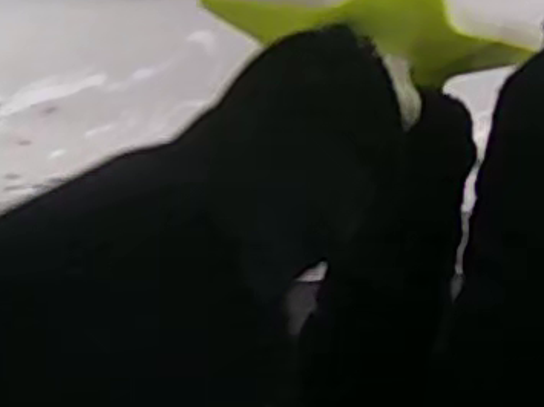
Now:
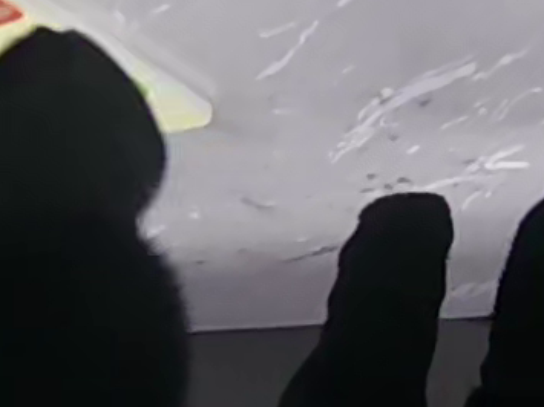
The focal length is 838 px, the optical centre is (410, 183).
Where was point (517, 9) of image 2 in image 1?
[141, 23]
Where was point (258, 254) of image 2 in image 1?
out of view
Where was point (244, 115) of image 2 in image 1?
out of view
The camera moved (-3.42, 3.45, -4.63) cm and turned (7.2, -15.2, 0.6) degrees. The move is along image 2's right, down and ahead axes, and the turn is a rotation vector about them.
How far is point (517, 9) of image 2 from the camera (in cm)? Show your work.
Same point in image 1: (141, 23)
Lens distortion: small
With the camera's turn undone = (141, 23) rotated by (-7.2, 15.2, -0.6) degrees = (373, 137)
Shift in x = 373 − 517 = -144 px
Pixels from centre = 373 − 410 = -37 px
Depth = (focal length × move right − pixels from centre × move ahead) ÷ shift = (838 × (-3.42) − (-37) × (-4.63)) ÷ (-144) = (-2865.96 − 171.31) ÷ (-144) = -3037.27 ÷ (-144) = 21.1 cm
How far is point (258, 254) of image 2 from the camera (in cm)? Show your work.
Same point in image 1: out of view, so can't triangulate
Estimated depth ≈ 43.1 cm
